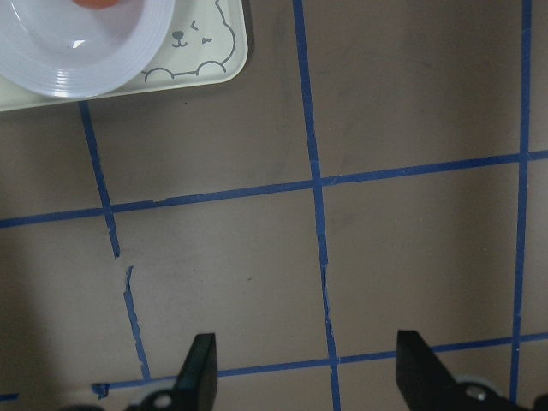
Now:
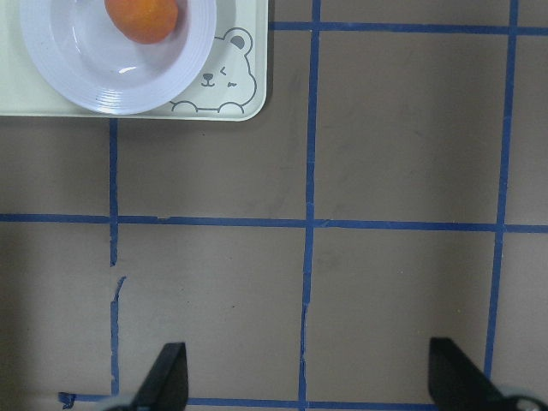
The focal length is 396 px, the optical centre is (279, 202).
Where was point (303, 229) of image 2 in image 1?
[311, 190]
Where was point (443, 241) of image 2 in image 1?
[462, 180]
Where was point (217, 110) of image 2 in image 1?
[196, 72]
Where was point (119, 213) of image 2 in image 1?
[111, 202]
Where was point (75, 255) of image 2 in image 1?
[76, 252]
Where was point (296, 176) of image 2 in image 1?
[295, 134]
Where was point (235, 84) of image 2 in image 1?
[210, 39]
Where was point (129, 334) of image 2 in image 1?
[149, 321]
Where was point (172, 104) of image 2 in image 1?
[144, 74]
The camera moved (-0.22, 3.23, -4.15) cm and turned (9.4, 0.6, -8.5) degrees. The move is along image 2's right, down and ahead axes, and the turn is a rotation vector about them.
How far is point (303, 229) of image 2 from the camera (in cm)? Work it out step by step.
Match in image 1: (311, 190)
Lens distortion: small
Corrected for the turn = (311, 190) rotated by (-9.4, -0.6, 8.5) degrees = (304, 260)
Shift in y = 260 - 229 = 31 px
Pixels from centre = 260 - 202 = 58 px
Depth = (focal length * move down - pixels from centre * move ahead) / shift = (396 * 3.23 - 58 * (-4.15)) / 31 = (1279.08 - (-240.7)) / 31 = 1519.78 / 31 = 49.0 cm
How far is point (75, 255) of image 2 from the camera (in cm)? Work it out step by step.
Match in image 1: (76, 252)
Lens distortion: small
Corrected for the turn = (76, 252) rotated by (-9.4, -0.6, 8.5) degrees = (55, 288)
Shift in y = 288 - 255 = 33 px
Pixels from centre = 288 - 202 = 86 px
Depth = (focal length * move down - pixels from centre * move ahead) / shift = (396 * 3.23 - 86 * (-4.15)) / 33 = (1279.08 - (-356.9)) / 33 = 1635.98 / 33 = 49.6 cm
